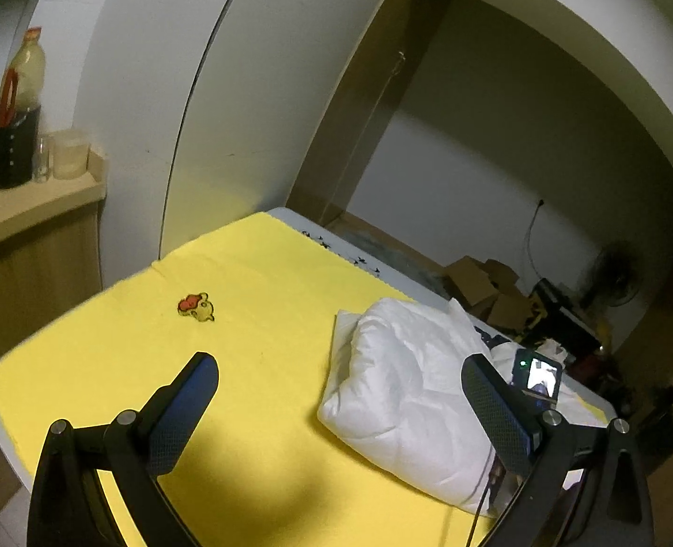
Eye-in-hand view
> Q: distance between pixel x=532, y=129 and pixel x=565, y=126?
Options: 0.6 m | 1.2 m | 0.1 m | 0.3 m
0.3 m
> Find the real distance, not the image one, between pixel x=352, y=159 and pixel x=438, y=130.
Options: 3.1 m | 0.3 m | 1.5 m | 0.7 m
0.7 m
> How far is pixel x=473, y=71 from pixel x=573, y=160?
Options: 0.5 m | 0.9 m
0.9 m
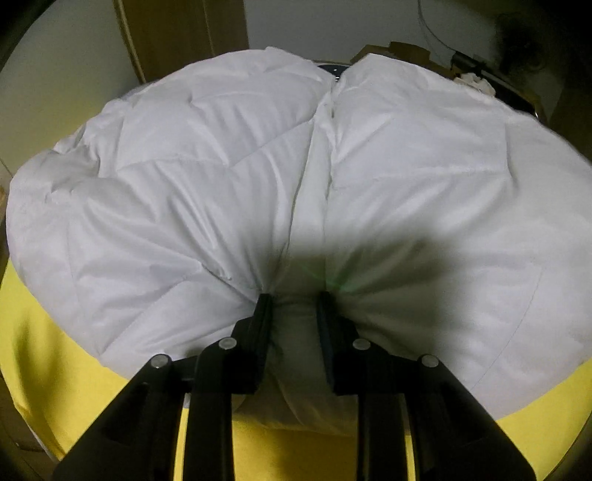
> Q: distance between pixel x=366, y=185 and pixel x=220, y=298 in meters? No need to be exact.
0.1 m
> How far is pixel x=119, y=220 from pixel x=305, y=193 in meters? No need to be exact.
0.1 m
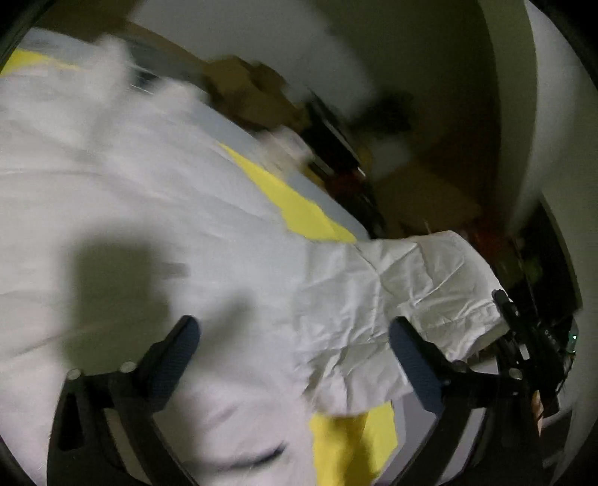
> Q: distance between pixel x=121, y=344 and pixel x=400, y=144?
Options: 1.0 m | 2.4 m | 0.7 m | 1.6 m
2.4 m
